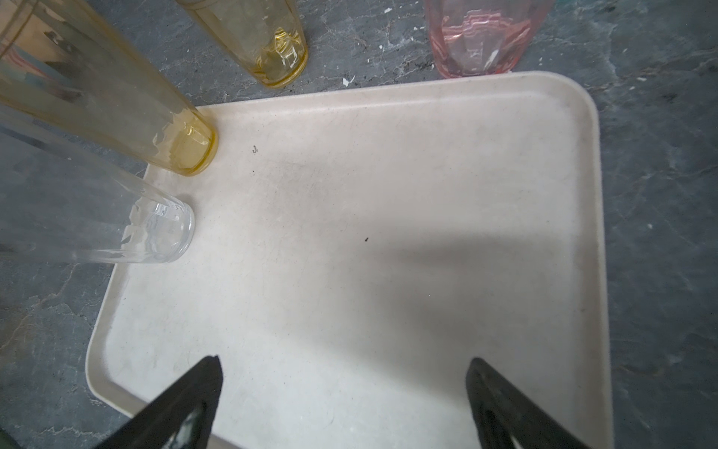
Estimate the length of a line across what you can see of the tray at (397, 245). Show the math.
Actual span: about 32.0 cm
Opposite edges: (171, 263), (604, 259)
Span in pixels = sqrt((604 - 171)^2 + (263 - 259)^2) = 433 px
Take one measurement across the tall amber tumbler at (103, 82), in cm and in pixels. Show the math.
Actual span: about 7.1 cm
Opposite edges: (81, 135), (123, 39)
Span in pixels = sqrt((123 - 81)^2 + (135 - 39)^2) = 105 px
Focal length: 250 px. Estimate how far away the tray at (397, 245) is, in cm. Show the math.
Depth = focal length * actual span / span in pixels = 250 * 32.0 / 433 = 18.5 cm
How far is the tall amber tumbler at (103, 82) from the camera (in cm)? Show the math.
Depth = focal length * actual span / span in pixels = 250 * 7.1 / 105 = 16.9 cm
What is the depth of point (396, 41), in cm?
22.2
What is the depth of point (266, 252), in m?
0.21
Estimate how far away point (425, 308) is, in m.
0.16
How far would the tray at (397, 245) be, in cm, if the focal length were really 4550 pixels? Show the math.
Depth = focal length * actual span / span in pixels = 4550 * 32.0 / 433 = 336.3 cm
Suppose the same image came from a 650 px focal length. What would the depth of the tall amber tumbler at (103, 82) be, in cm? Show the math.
Depth = focal length * actual span / span in pixels = 650 * 7.1 / 105 = 44.0 cm
